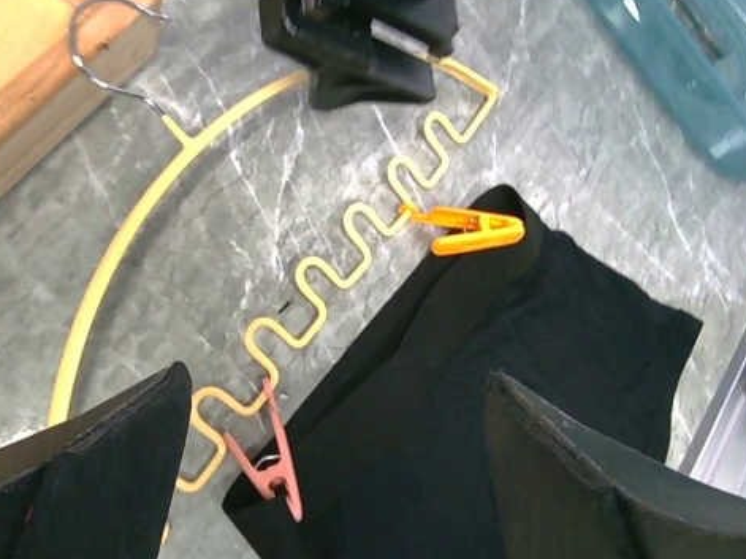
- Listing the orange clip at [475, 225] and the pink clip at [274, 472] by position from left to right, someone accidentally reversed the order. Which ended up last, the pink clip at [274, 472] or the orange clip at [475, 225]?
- the pink clip
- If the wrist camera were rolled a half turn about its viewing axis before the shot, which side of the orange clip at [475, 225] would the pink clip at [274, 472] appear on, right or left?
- right
